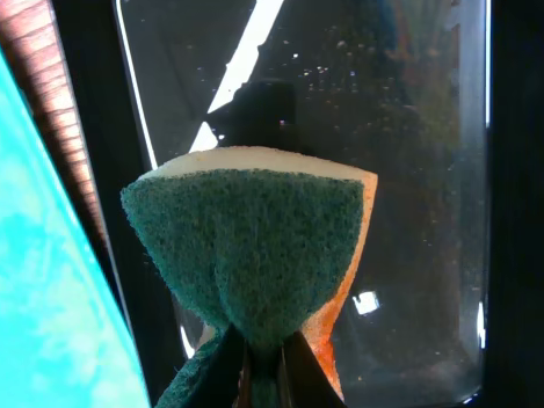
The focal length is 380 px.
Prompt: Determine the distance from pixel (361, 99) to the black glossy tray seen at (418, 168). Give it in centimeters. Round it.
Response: 5 centimetres

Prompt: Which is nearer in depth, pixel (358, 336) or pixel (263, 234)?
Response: pixel (263, 234)

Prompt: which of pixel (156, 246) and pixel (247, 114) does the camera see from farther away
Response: pixel (247, 114)

